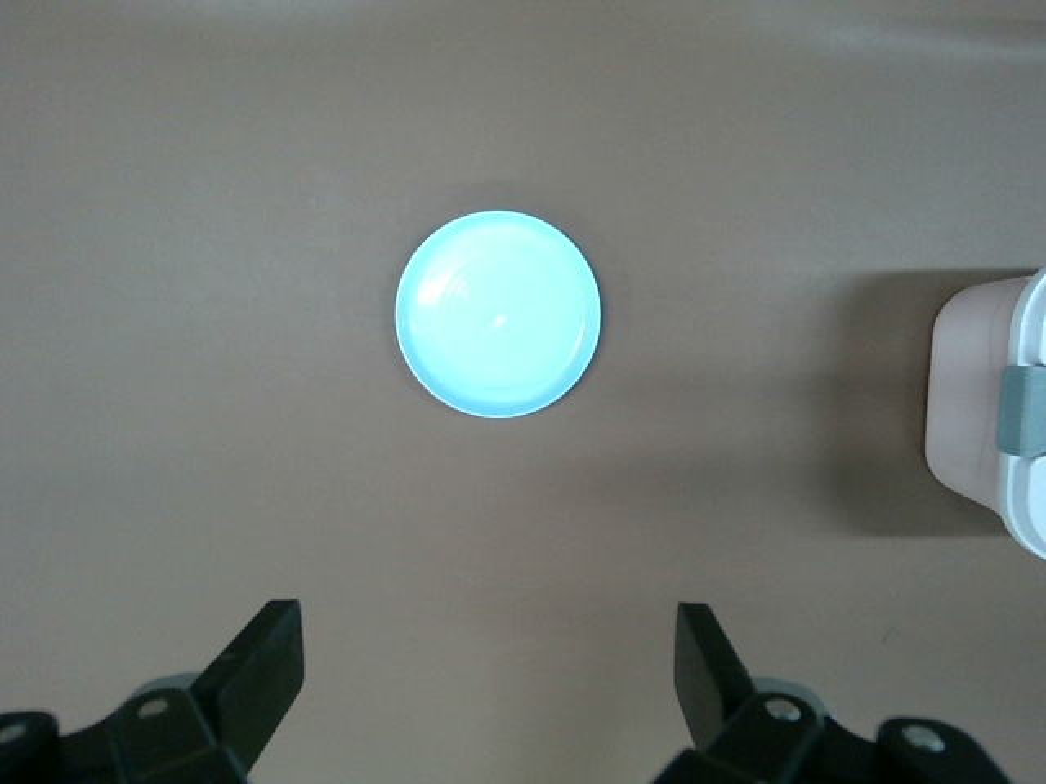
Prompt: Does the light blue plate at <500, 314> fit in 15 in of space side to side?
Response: Yes

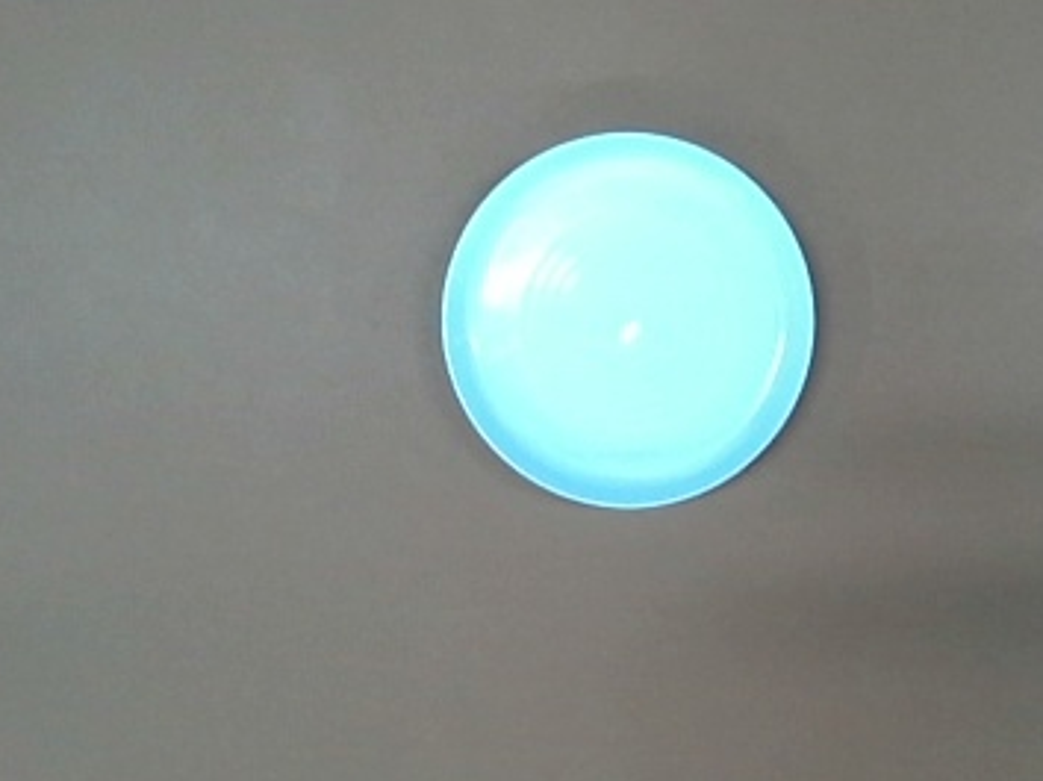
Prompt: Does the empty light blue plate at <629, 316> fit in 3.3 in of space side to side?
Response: No

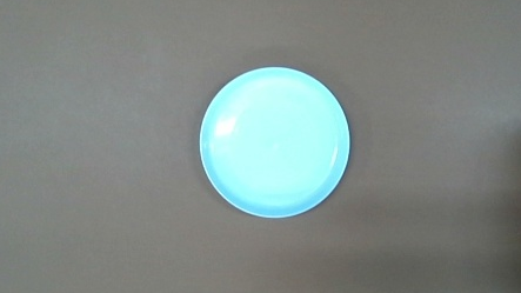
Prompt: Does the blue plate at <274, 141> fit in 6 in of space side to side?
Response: No

